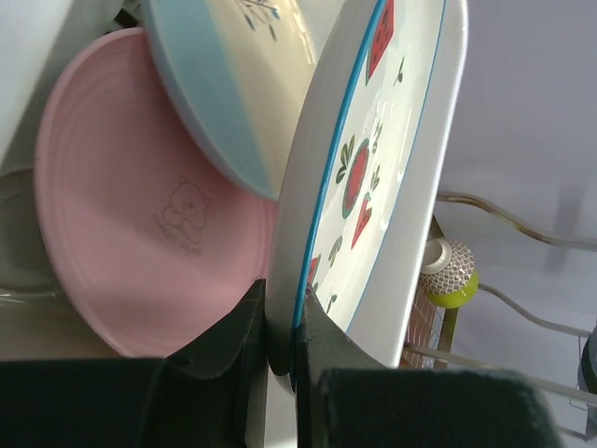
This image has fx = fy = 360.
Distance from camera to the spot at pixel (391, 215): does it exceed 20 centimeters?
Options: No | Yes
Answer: Yes
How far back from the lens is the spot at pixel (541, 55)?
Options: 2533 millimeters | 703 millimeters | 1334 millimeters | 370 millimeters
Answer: 370 millimeters
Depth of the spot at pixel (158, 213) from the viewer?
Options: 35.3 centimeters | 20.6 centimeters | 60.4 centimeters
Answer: 20.6 centimeters
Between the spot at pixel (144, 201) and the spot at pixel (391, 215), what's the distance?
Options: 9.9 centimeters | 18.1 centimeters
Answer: 18.1 centimeters
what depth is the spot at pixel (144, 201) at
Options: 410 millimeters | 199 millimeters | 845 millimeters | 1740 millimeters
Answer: 199 millimeters
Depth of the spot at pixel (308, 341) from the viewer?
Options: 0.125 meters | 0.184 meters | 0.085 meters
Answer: 0.085 meters
